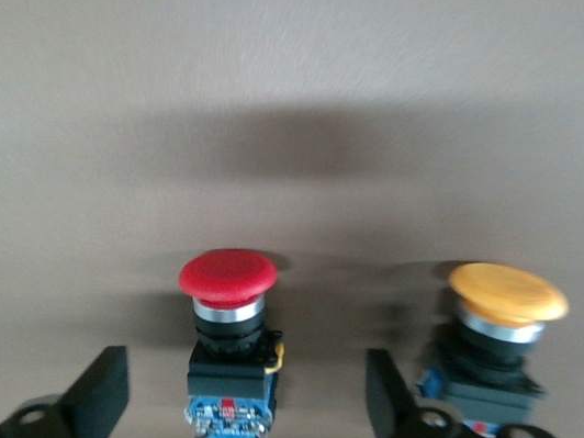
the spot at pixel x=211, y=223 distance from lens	18.6 centimeters.
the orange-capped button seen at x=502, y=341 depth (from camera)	16.1 centimeters.
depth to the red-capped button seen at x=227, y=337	16.8 centimeters.
